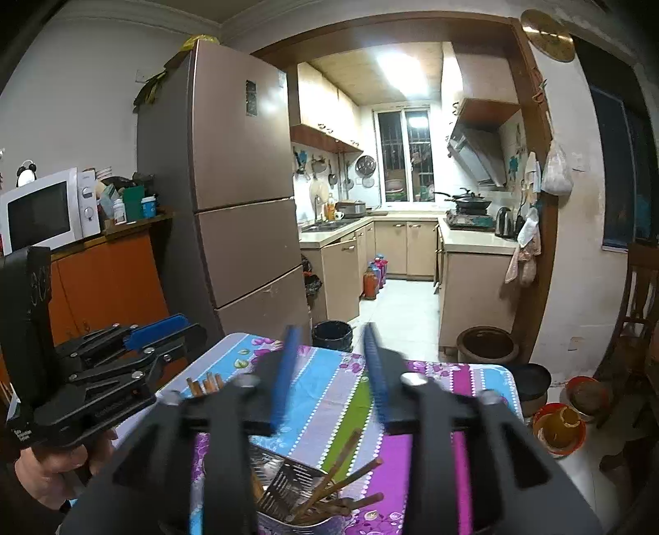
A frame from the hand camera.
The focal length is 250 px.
The nearer to the camera, of the spot at pixel (x=147, y=247) and the spot at pixel (x=447, y=170), is the spot at pixel (x=147, y=247).
The actual distance between the spot at pixel (x=173, y=414) and the spot at pixel (x=315, y=68) is close to 100.1 in.
Of the spot at pixel (x=450, y=377) and the spot at pixel (x=317, y=77), the more distant from the viewpoint is the spot at pixel (x=317, y=77).
From the lens, the spot at pixel (x=315, y=68) is about 68.7 in away.
In the depth comparison of the spot at pixel (x=173, y=414) and the spot at pixel (x=176, y=389), the closer one is the spot at pixel (x=173, y=414).
The estimated distance from the spot at pixel (x=147, y=247) to the spot at pixel (x=450, y=377) is 41.4 in.
